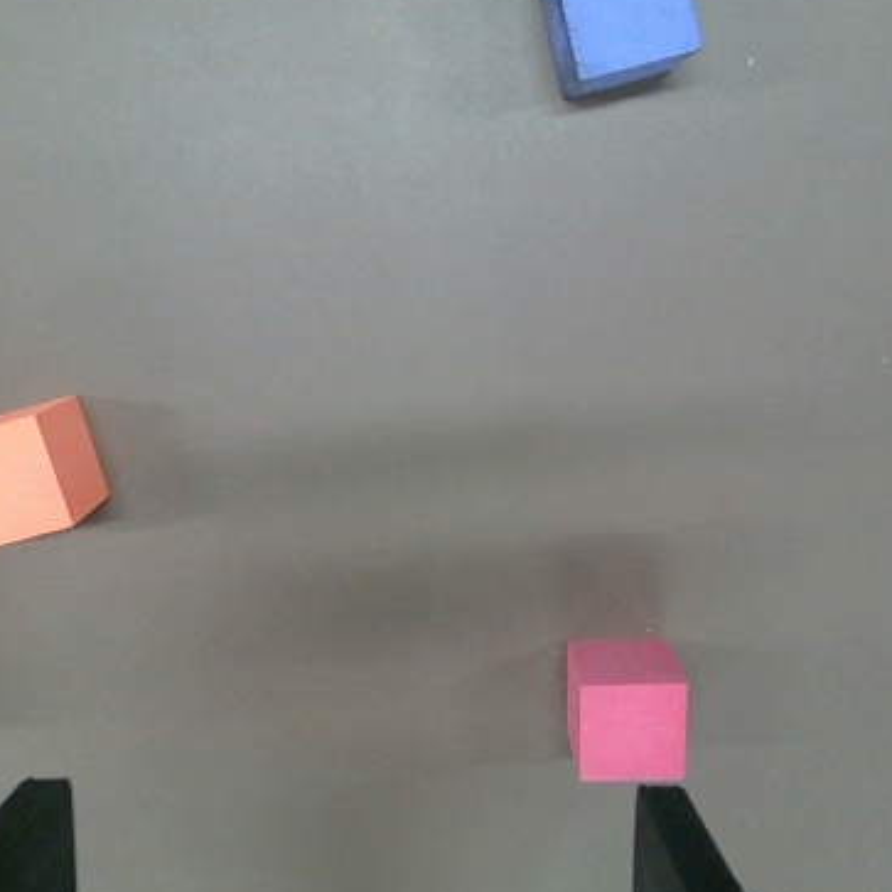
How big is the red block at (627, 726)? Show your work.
Physical size ≈ 8.0 cm
Opposite edges: (627, 640), (627, 782)
Apparent size = 782 - 640 = 142 px
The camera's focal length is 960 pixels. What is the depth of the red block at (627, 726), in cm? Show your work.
Depth = focal length * physical size / apparent size = 960 * 8.0 / 142 = 54.1 cm
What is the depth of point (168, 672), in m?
0.581
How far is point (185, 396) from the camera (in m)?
0.542
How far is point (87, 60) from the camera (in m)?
0.503
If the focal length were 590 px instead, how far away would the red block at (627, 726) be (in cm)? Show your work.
Depth = focal length * physical size / apparent size = 590 * 8.0 / 142 = 33.2 cm
